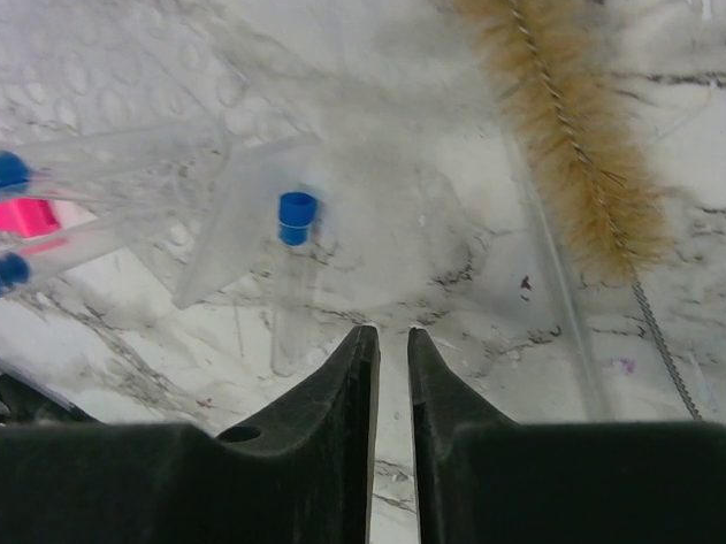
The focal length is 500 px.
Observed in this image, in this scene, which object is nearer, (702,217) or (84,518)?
(84,518)

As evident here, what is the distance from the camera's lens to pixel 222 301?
23.6 cm

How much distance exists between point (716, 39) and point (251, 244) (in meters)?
0.169

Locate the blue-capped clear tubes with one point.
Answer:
(293,221)

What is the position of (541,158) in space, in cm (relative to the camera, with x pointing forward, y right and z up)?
(13.4, 4.9, 3.2)

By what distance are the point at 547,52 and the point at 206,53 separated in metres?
0.122

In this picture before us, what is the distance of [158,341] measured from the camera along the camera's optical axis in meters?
0.279

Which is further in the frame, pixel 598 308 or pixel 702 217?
pixel 598 308

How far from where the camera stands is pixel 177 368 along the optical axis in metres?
0.281

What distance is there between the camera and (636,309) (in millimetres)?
137

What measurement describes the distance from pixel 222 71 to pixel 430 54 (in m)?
0.082

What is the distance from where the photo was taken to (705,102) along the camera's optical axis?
0.362 ft

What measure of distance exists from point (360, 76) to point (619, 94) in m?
0.076

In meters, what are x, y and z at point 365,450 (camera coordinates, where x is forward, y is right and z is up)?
(0.112, 0.001, -0.040)

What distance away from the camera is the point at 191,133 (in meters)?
0.204

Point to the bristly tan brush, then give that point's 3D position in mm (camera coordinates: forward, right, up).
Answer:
(571,146), at (127, 55, 33)

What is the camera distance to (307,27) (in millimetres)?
159

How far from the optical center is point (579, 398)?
0.158m

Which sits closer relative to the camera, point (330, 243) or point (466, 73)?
point (466, 73)
